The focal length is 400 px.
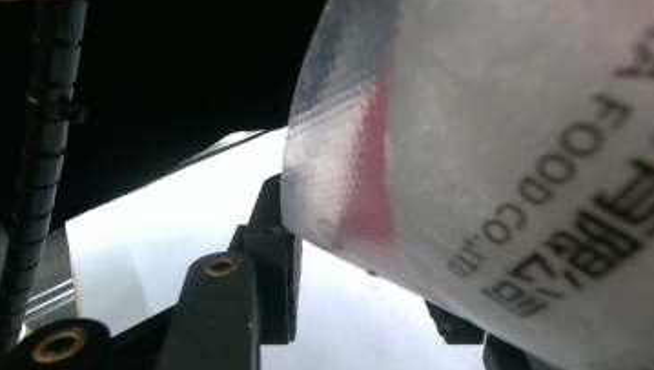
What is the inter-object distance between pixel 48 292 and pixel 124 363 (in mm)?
1285

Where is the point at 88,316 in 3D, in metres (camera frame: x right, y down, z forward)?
(-0.149, 0.082, 0.244)

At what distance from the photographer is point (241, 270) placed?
2.93 inches

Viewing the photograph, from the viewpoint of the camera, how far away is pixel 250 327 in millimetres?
62

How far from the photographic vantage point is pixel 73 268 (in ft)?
0.894

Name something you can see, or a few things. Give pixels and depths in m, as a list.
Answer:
- pouch (521, 148): 0.043 m

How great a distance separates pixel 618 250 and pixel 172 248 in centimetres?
27.2

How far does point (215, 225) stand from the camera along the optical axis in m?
0.284

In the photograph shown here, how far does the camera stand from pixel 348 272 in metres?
0.244

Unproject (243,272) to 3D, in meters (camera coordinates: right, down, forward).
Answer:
(-0.016, 0.016, 0.074)

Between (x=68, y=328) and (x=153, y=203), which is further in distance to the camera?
(x=153, y=203)

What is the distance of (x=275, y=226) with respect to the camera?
0.283 feet

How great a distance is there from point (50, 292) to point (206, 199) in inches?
42.02

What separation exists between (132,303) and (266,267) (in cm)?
20.5

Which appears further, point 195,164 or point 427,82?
point 195,164

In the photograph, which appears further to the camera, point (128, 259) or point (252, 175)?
point (252, 175)

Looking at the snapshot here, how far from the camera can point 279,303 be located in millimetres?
84

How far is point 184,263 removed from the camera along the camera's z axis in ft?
0.864
